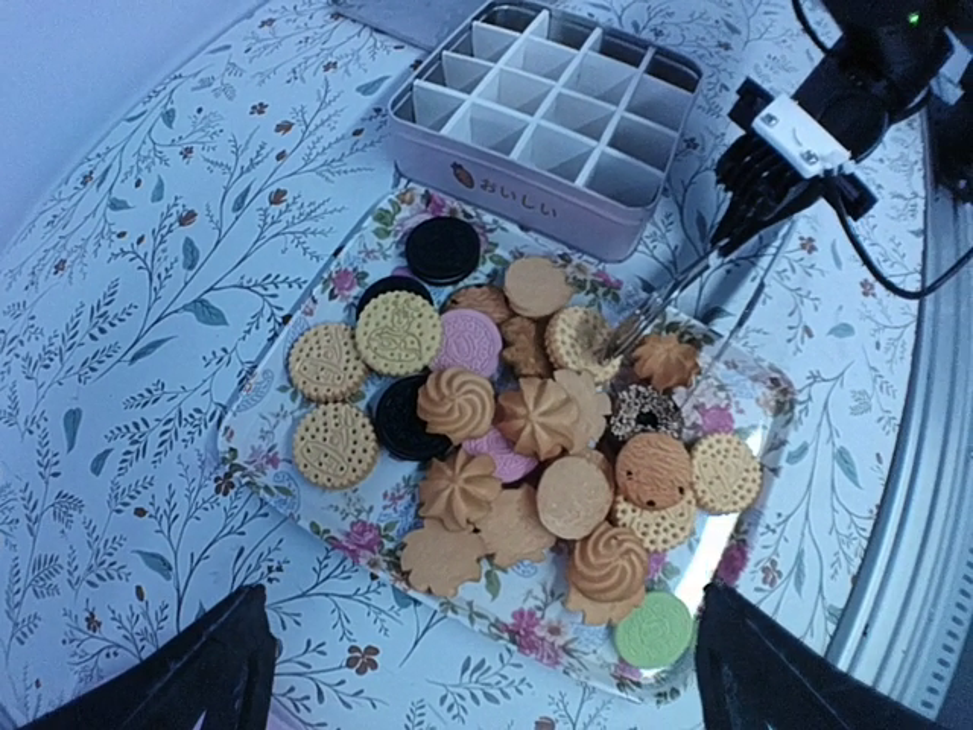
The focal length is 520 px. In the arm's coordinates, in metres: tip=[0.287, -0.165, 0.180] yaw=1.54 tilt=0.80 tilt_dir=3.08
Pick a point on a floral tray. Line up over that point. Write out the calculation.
Floral tray: at (514, 607)
Where the gripper would land: (475, 577)
Offset right in the picture ≈ 0.021 m
Offset up in the picture ≈ -0.018 m
Picture right, in the arm's axes = (cos(yaw), sin(yaw)) = (cos(1.54), sin(1.54)) = (0.031, 1.000)
Picture up, in the arm's axes = (-sin(yaw), cos(yaw)) = (-1.000, 0.031)
Move = offset right · picture right + offset up · picture up = 0.021 · (0.031, 1.000) + (-0.018) · (-1.000, 0.031) = (0.019, 0.020) m
Target = tip + move = (0.287, -0.165) + (0.019, 0.020) = (0.306, -0.145) m
Length of the move = √(0.019² + 0.020²) = 0.028 m
Lined up already (within 0.02 m)? 0.028 ≥ 0.02, so no
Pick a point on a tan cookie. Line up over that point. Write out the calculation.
Tan cookie: at (727, 478)
Where the gripper would land: (475, 577)
Offset right in the picture ≈ 0.142 m
Offset up in the picture ≈ 0.045 m
Picture right, in the arm's axes = (cos(yaw), sin(yaw)) = (cos(1.54), sin(1.54)) = (0.031, 1.000)
Picture up, in the arm's axes = (-sin(yaw), cos(yaw)) = (-1.000, 0.031)
Move = offset right · picture right + offset up · picture up = 0.142 · (0.031, 1.000) + 0.045 · (-1.000, 0.031) = (-0.041, 0.143) m
Target = tip + move = (0.287, -0.165) + (-0.041, 0.143) = (0.246, -0.022) m
Length of the move = √((-0.041)² + 0.143²) = 0.149 m
Lined up already (within 0.02 m)? 0.149 ≥ 0.02, so no
